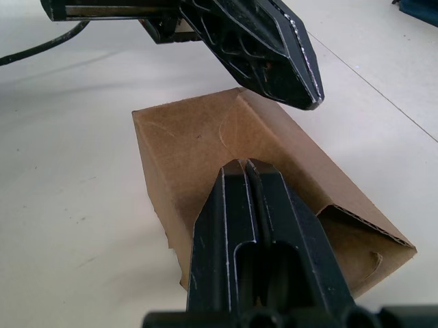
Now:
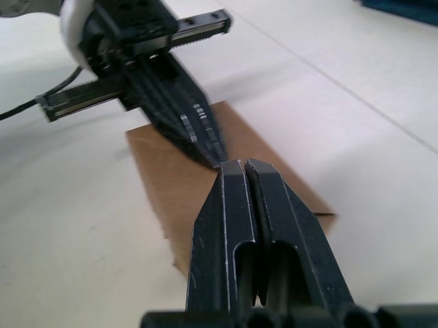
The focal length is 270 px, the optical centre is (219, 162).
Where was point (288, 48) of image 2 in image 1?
[322, 43]
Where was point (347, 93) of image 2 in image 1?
[384, 101]
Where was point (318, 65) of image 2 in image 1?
[353, 66]
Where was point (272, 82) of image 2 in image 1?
hidden
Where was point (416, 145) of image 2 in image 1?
out of view
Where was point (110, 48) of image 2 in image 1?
out of view
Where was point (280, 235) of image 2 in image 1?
on the gripper
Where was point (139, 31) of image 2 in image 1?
out of view
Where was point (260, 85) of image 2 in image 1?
hidden
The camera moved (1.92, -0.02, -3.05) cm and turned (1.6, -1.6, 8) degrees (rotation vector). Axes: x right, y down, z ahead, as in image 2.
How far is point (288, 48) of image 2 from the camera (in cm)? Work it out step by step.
Match in image 1: (322, 43)
Lens distortion: small
Without the rotation = (322, 43) rotated by (-1.6, 1.6, -8) degrees = (312, 37)
Parallax in x = 312 - 288 = 24 px
Pixels from centre = 312 - 219 = 93 px
Depth = (focal length * move right - pixels from centre * move ahead) / parallax = (270 * 1.92 - 93 * (-3.05)) / 24 = (518.4 - (-283.65)) / 24 = 802.05 / 24 = 33.4 cm
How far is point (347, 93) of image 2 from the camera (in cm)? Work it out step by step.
Match in image 1: (384, 101)
Lens distortion: small
Without the rotation = (384, 101) rotated by (-1.6, 1.6, -8) degrees = (384, 85)
Parallax in x = 384 - 347 = 37 px
Pixels from centre = 384 - 219 = 165 px
Depth = (focal length * move right - pixels from centre * move ahead) / parallax = (270 * 1.92 - 165 * (-3.05)) / 37 = (518.4 - (-503.25)) / 37 = 1021.65 / 37 = 27.6 cm
